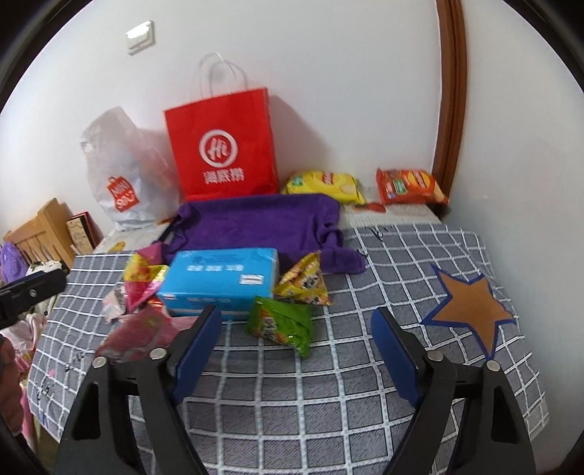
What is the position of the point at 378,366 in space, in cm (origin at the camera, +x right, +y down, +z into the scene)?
(9.3, 13.3, 21.7)

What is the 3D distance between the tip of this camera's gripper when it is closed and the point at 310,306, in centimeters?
17.1

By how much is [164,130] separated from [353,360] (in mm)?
655

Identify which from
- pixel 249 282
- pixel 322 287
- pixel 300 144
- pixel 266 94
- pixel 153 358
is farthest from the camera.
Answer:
pixel 300 144

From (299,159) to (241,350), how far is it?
1.557 feet

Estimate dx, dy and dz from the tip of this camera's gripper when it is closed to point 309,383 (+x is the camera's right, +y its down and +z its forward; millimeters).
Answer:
(12, 106, 77)

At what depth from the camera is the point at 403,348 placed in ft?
0.252

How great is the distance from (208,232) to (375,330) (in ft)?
1.352

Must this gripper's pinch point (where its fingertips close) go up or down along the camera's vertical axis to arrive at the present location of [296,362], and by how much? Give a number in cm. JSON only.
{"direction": "down", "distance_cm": 9.3}

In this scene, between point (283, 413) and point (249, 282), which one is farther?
point (249, 282)

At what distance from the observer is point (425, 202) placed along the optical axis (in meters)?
0.515

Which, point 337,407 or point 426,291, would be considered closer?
point 337,407

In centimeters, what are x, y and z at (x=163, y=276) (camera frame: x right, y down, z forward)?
(-19.6, 4.1, 28.8)

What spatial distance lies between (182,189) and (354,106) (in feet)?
1.535

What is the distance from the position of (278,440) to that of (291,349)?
0.112 m

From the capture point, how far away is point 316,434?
0.536 feet

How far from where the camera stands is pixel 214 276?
0.264 metres

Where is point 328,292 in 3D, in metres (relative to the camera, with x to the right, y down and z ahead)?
(0.044, 0.063, 0.311)

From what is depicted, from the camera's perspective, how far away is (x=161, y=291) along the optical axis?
0.823 feet

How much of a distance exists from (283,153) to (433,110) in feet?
1.444

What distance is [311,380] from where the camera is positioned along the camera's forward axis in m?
0.212

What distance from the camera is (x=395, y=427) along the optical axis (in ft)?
0.511

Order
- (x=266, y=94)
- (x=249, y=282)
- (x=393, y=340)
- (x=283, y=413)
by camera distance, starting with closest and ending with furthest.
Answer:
(x=393, y=340), (x=283, y=413), (x=249, y=282), (x=266, y=94)

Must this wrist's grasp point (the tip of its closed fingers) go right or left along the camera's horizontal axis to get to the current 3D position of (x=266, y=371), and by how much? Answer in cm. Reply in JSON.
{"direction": "left", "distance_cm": 3.5}

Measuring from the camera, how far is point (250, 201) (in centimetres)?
49.0

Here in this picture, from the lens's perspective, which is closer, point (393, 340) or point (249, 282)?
point (393, 340)

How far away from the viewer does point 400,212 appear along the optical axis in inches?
19.18
